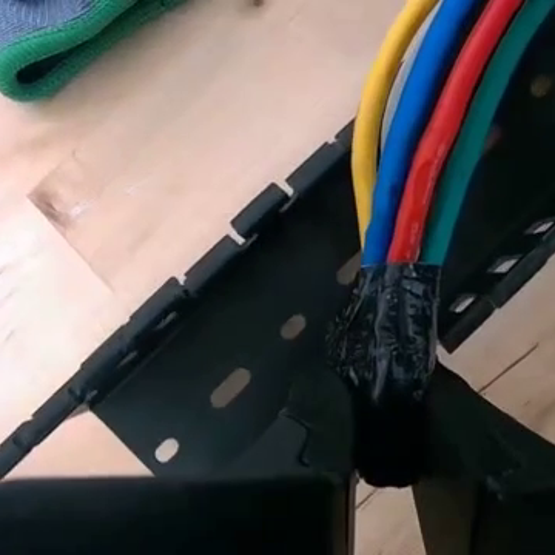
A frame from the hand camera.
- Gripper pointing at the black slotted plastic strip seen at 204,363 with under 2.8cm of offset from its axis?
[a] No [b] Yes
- [a] No
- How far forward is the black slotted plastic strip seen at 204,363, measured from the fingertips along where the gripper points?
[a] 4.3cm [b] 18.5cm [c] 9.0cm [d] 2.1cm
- [a] 4.3cm
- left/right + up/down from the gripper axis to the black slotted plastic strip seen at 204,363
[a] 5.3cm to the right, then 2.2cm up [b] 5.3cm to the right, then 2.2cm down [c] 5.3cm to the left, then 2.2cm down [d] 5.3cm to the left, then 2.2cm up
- [c] 5.3cm to the left, then 2.2cm down
